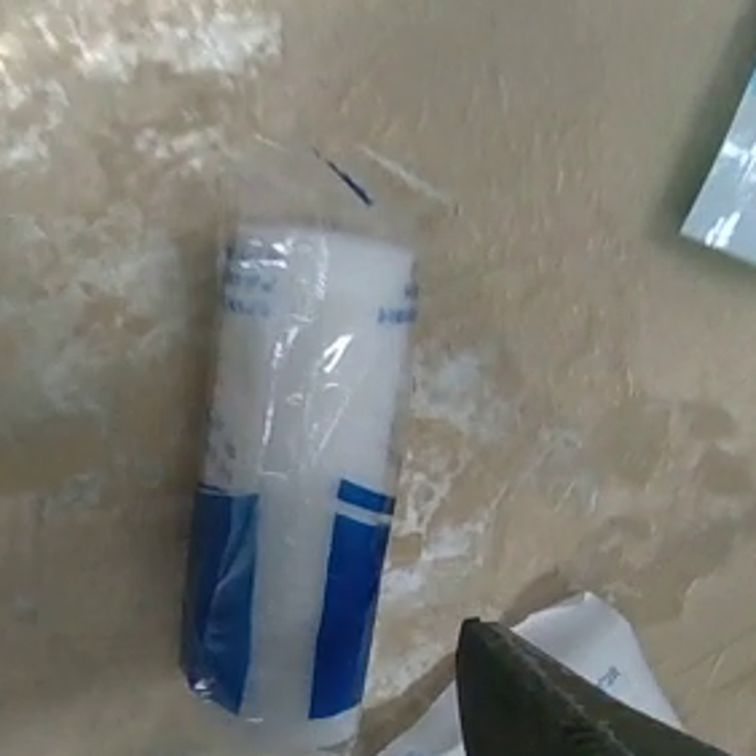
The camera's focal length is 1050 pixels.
Please work out how wide the roll @ 298,502 is. Round it.
3 centimetres wide.
So how far away from us is the roll @ 298,502 in this picture? Round it.
The roll @ 298,502 sits about 16 centimetres away.
Please estimate the real-world length of the roll @ 298,502, taking its longest visible dimension. Round it.
I'd say 8 centimetres.
